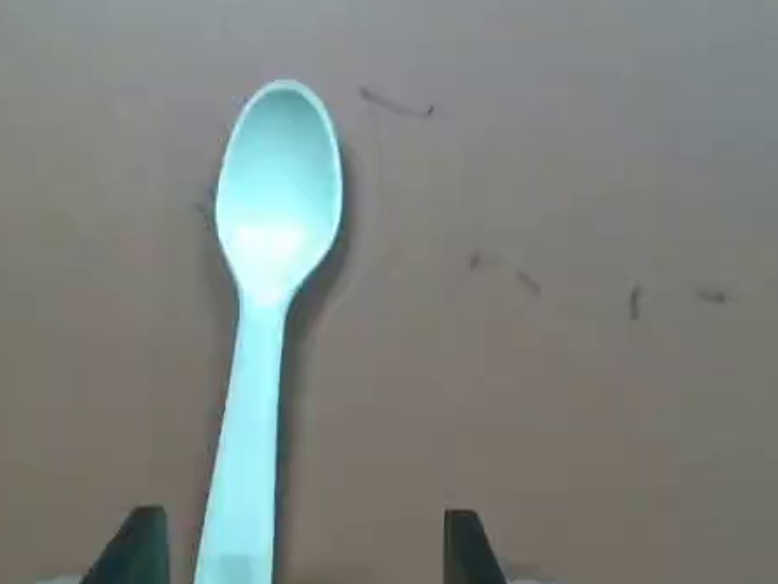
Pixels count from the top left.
How much should the claw move across and up or down to aim at the pale mint spoon? (Unit: mm) A rough figure will do. Positive means right and down. Answer: [-14, -40]
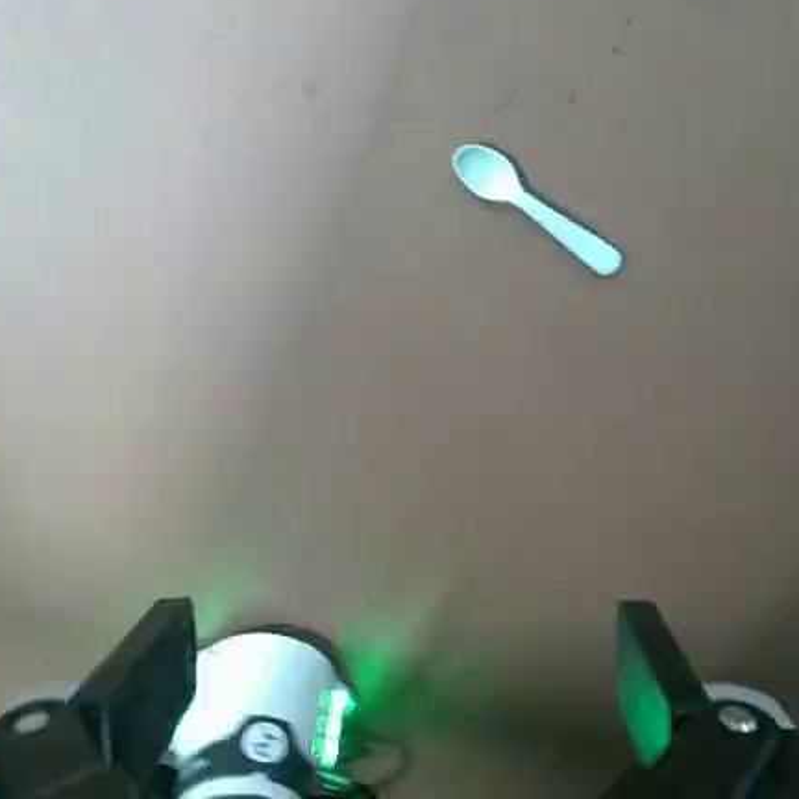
How much should the claw move across and up or down to aim at the small spoon? (Unit: mm) A rough figure will do. Use signs: + is right and down. Answer: [68, -123]
